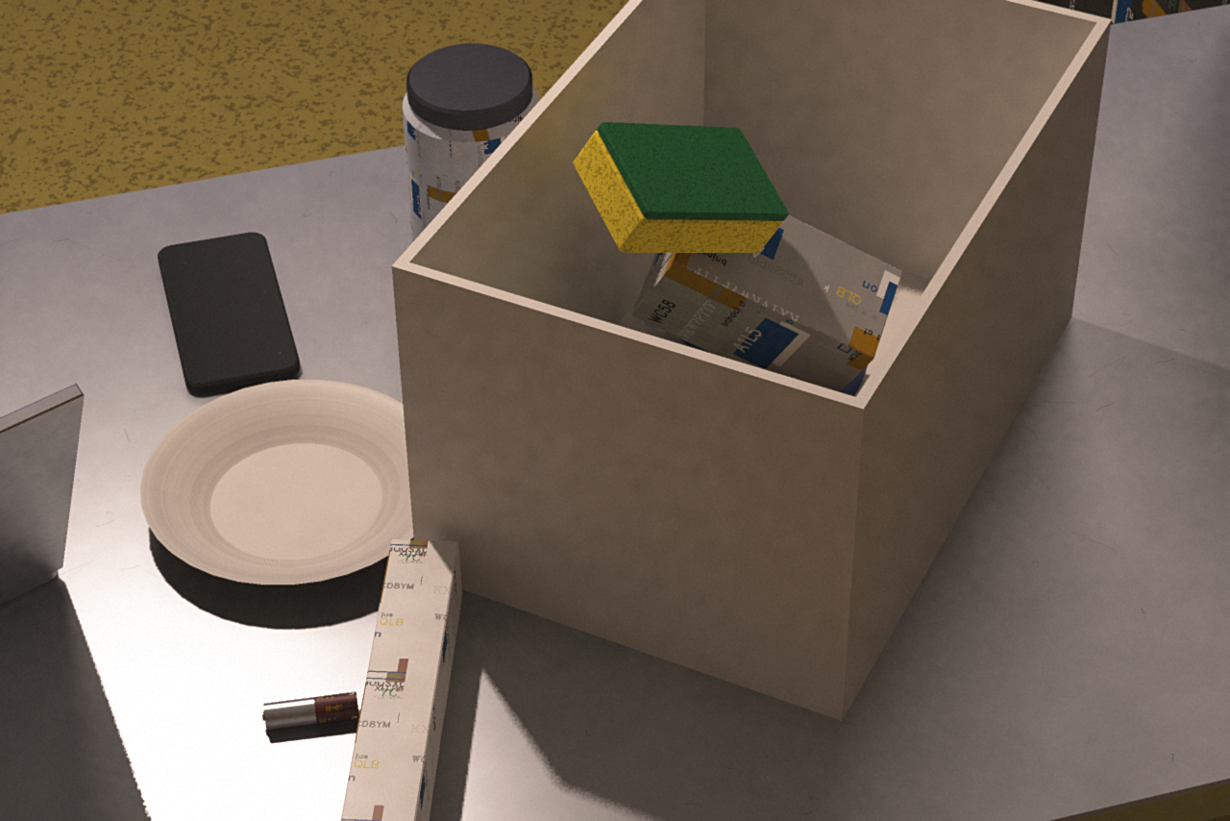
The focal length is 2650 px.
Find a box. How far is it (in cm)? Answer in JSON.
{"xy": [776, 304], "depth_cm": 148.4}
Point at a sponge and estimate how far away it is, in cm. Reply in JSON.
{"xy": [679, 188], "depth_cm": 142.0}
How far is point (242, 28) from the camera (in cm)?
311.9
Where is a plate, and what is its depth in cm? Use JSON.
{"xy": [282, 483], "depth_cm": 155.2}
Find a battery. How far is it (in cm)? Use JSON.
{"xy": [310, 710], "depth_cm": 140.4}
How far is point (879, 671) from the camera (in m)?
1.439
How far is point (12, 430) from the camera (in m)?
1.315
